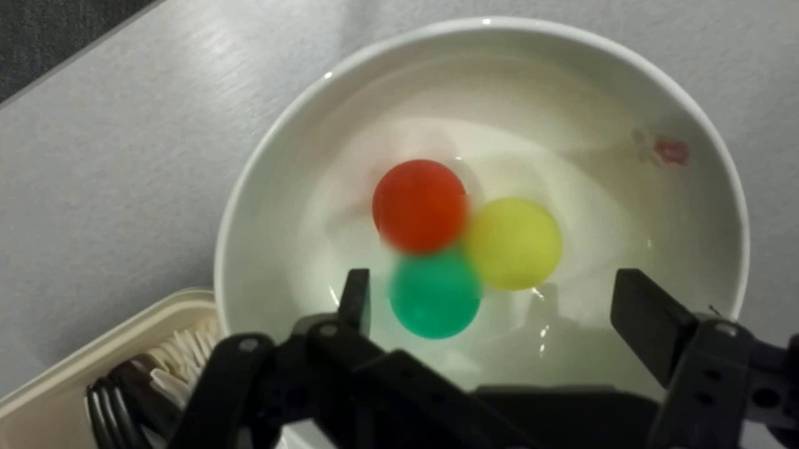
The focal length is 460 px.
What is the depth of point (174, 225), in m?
0.224
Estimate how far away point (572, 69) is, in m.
0.143
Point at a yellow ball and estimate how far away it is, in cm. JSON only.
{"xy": [512, 242], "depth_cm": 19.7}
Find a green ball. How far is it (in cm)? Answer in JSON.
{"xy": [437, 292], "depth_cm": 20.2}
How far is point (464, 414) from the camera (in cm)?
7.9
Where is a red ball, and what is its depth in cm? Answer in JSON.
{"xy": [420, 207], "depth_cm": 19.2}
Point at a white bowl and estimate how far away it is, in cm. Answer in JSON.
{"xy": [514, 98], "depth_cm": 17.7}
